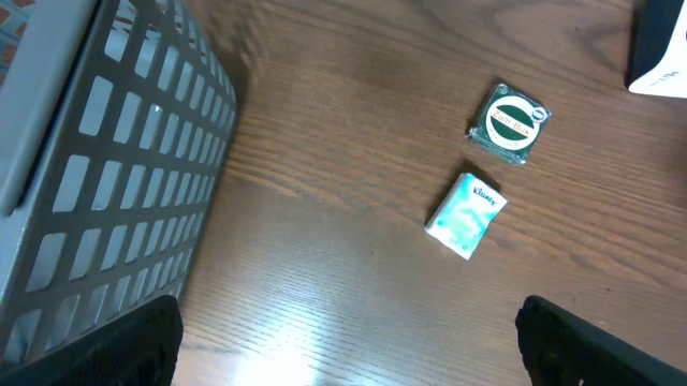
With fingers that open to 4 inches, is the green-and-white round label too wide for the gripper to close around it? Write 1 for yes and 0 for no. 0
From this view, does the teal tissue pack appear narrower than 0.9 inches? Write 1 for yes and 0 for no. 0
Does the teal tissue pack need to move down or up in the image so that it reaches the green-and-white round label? Up
